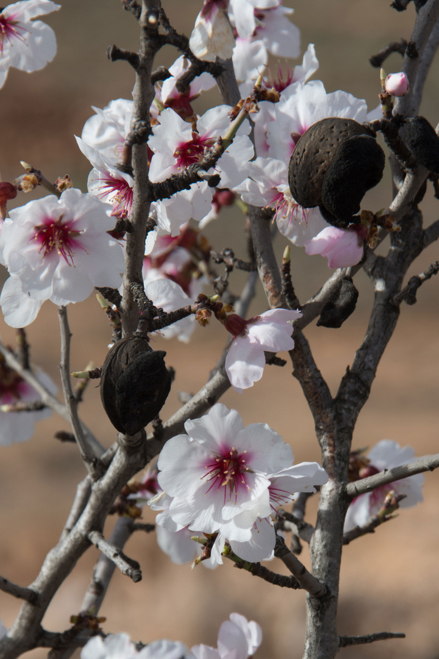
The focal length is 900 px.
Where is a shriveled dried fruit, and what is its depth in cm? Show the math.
Position in the image: (336, 168)
Edge pixels: (321, 213), (351, 119)
Span in pixels = sqrt((351 - 321)^2 + (213 - 119)^2) = 99 px
Actual span ≈ 2.6 cm
Depth = focal length * actual span / span in pixels = 900 * 2.6 / 99 = 23.6 cm
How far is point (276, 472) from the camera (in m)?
0.237
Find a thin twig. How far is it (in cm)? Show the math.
Position in the image: (71, 397)
Edge pixels: (58, 307), (93, 478)
Span in pixels = sqrt((93 - 58)^2 + (478 - 307)^2) = 175 px
Actual span ≈ 6.0 cm
Depth = focal length * actual span / span in pixels = 900 * 6.0 / 175 = 30.9 cm
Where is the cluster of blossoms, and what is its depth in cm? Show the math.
Position in the image: (229, 482)
Edge pixels: (158, 476), (325, 482)
Span in pixels = sqrt((325 - 158)^2 + (482 - 476)^2) = 167 px
Actual span ≈ 4.5 cm
Depth = focal length * actual span / span in pixels = 900 * 4.5 / 167 = 24.3 cm
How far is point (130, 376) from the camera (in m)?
0.222
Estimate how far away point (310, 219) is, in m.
0.287
